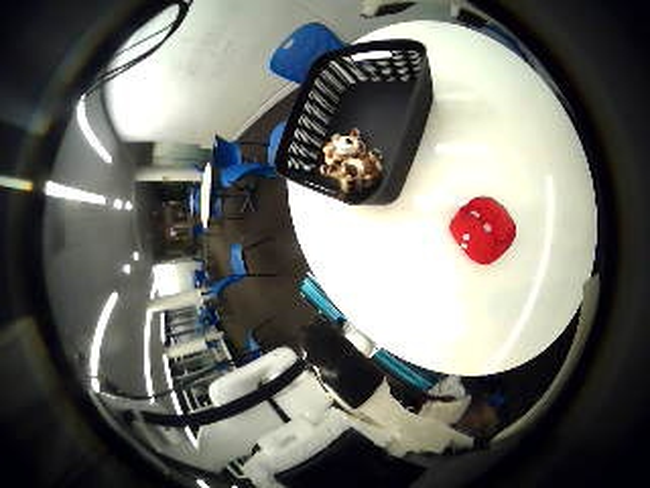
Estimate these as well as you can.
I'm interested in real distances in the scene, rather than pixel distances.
what is distance between the spot at (269, 218) and the spot at (204, 143)
No need to be exact. Answer: 346 centimeters
Camera distance of the spot at (198, 228)? No need to be exact. Answer: 346 centimeters
the depth at the spot at (263, 120)? No need to be exact. Answer: 231 centimeters
The spot at (269, 297) — depth? No need to be exact. Answer: 234 centimeters
